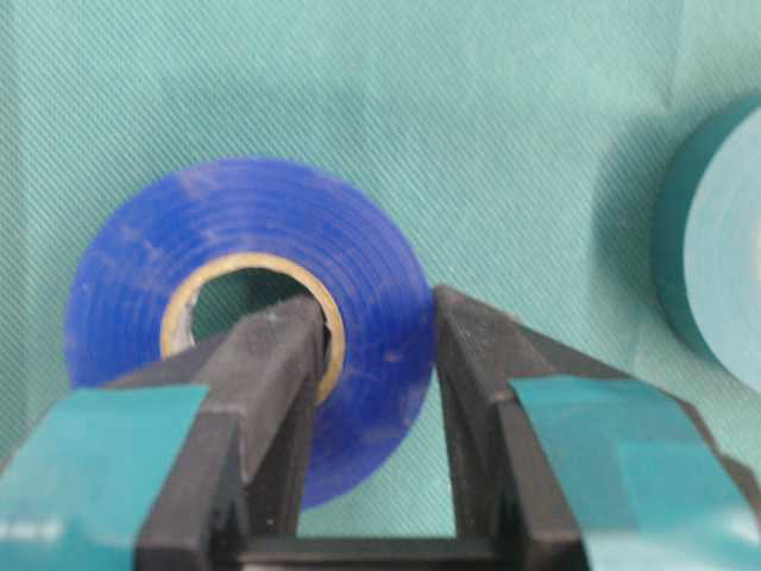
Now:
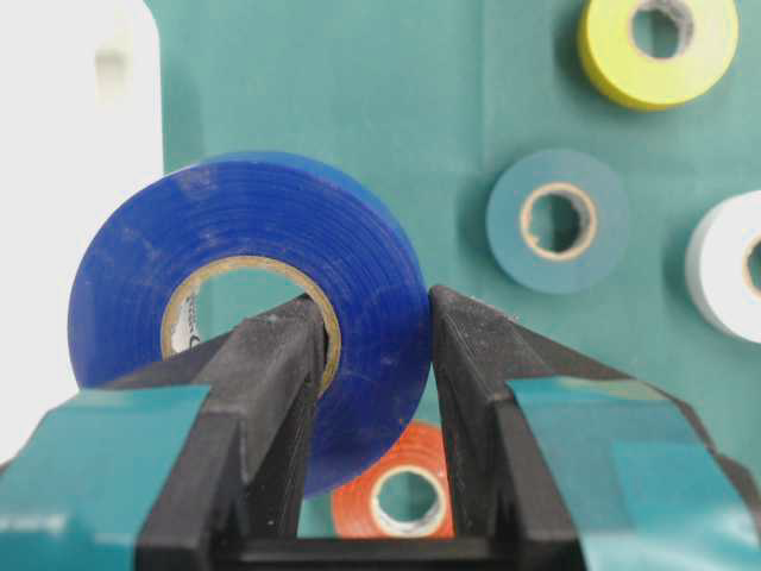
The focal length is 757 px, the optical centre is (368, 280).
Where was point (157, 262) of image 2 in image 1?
moved
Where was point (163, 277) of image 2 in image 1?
moved
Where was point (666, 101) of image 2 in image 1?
out of view
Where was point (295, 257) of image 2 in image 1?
moved
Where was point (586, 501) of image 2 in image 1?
on the gripper
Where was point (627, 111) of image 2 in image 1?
out of view
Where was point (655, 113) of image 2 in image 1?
out of view
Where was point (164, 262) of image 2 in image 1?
moved
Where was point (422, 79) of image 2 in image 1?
out of view
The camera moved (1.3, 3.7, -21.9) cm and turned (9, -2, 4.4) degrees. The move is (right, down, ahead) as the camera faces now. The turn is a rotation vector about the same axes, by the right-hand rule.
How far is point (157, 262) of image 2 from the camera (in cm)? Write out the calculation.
Same point in image 1: it moved, so can't triangulate
Depth by eye ≈ 14.7 cm
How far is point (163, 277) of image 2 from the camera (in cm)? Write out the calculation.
Same point in image 1: it moved, so can't triangulate
Depth by eye ≈ 14.8 cm
